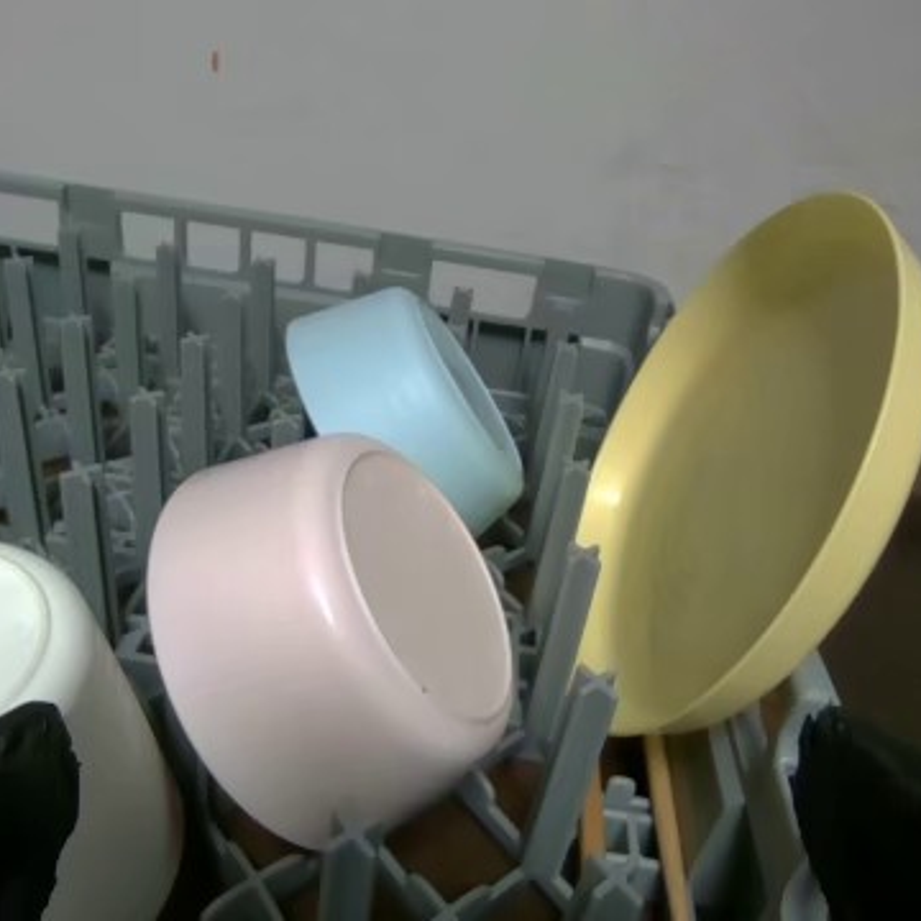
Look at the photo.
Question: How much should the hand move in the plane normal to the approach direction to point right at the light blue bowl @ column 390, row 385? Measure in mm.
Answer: 13 mm to the left, 33 mm down

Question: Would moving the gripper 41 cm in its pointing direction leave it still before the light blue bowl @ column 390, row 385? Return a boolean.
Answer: false

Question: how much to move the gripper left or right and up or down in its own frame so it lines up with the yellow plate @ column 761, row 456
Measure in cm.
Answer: 11.3 cm to the right, 5.0 cm down

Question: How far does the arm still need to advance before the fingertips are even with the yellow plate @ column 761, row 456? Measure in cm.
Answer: approximately 18.2 cm

